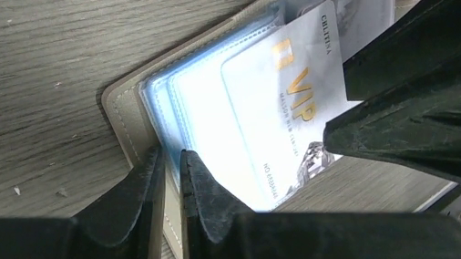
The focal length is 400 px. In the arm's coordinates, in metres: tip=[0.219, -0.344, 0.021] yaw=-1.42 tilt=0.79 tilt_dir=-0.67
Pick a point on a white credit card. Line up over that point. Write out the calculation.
White credit card: at (282, 77)
Going straight down, the gripper lands at: (159, 150)
Gap right in the picture: about 0.051 m
Gap up in the picture: about 0.024 m
Picture right, in the arm's axes = (cos(yaw), sin(yaw)) = (cos(-1.42), sin(-1.42)) = (0.150, -0.989)
Picture up, in the arm's axes = (-sin(yaw), cos(yaw)) = (0.989, 0.150)
Move = gap right * picture right + gap up * picture up = 0.051 * (0.150, -0.989) + 0.024 * (0.989, 0.150) = (0.031, -0.047) m
Target = tip + move = (0.219, -0.344) + (0.031, -0.047) = (0.250, -0.391) m
Distance to move = sqrt(0.031^2 + (-0.047)^2) = 0.056 m
Lined up to begin with (within 0.02 m)? 0.056 >= 0.02, so no
